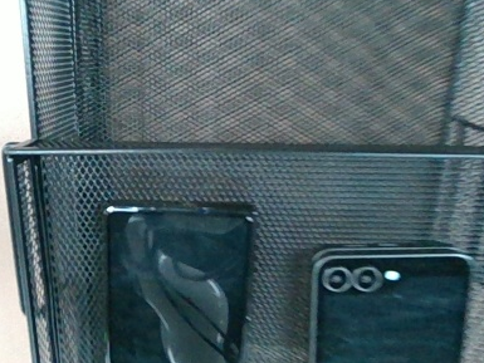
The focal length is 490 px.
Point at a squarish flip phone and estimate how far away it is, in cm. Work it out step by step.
Location: (392, 327)
Endpoints: (310, 323), (464, 330)
Size in the image = sqrt((464 - 310)**2 + (330 - 323)**2) = 154 px
Actual size ~ 7.0 cm
Distance from the camera = focal length * actual size / size in the image = 490 * 7.0 / 154 = 22.3 cm
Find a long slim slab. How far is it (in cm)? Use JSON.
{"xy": [179, 339], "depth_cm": 23.8}
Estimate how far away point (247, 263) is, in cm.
22.5
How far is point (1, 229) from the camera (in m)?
0.38
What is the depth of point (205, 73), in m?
0.33
